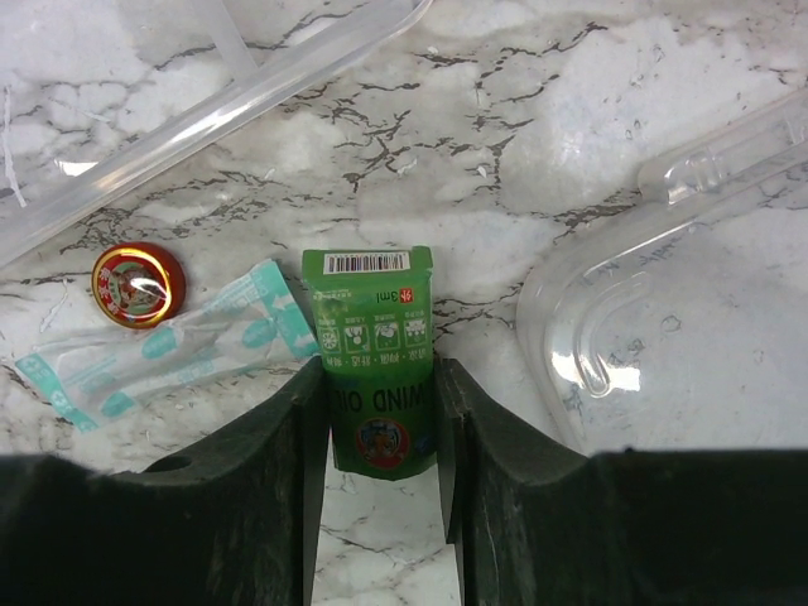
Starting from the middle of the photo, should the arm slide right or left to avoid the teal packet near (96, 375)?
a) left b) right
b
Turning the photo 90 degrees so its left edge becomes the bottom, would the teal packet near (96, 375) be below or above the gripper?
a) above b) below
b
